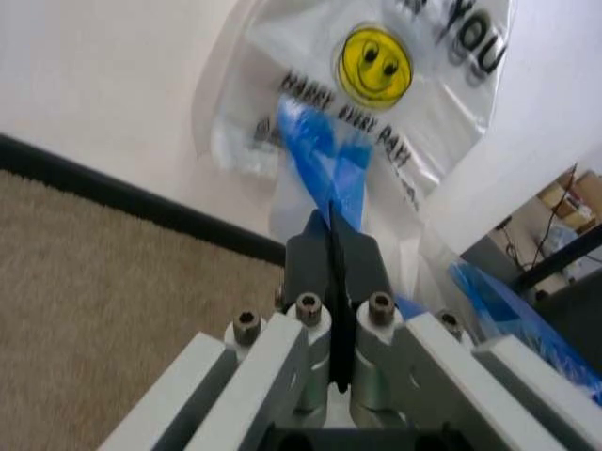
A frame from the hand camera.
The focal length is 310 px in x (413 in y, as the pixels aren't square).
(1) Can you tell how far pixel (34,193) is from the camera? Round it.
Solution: The camera is 0.44 m from pixel (34,193).
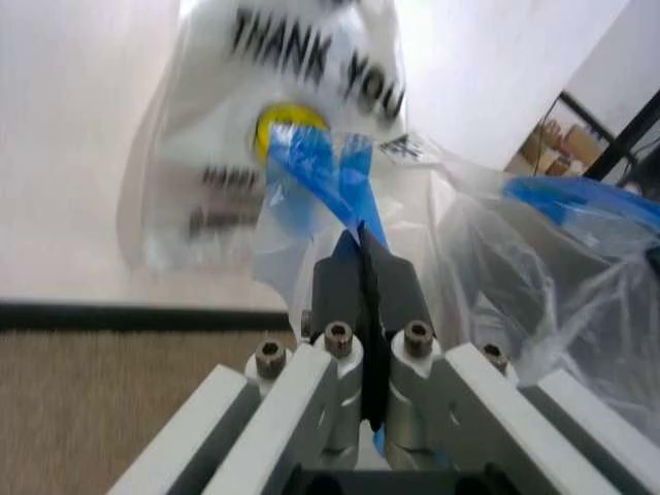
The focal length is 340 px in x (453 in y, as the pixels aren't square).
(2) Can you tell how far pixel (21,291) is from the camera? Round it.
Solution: The camera is 0.47 m from pixel (21,291).
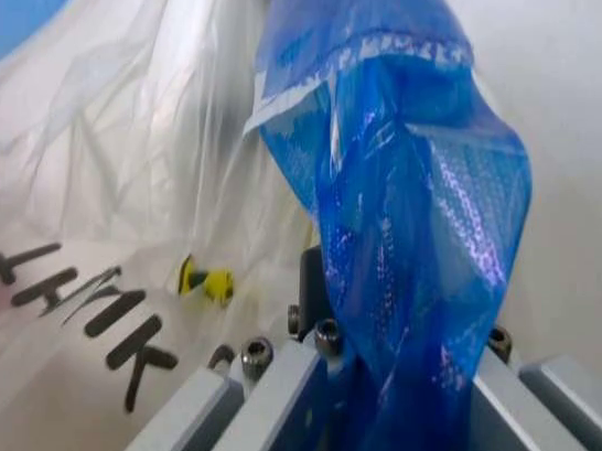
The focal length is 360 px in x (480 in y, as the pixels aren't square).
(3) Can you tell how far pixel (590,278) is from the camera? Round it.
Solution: The camera is 0.32 m from pixel (590,278).
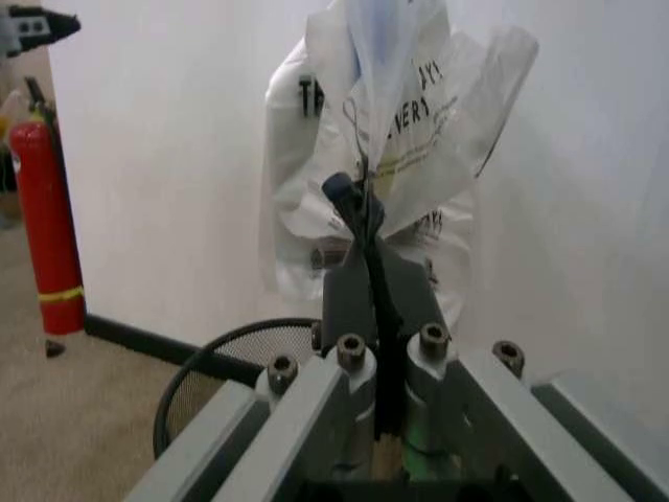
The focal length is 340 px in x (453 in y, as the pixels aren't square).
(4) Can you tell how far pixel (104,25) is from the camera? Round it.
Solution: The camera is 0.71 m from pixel (104,25).
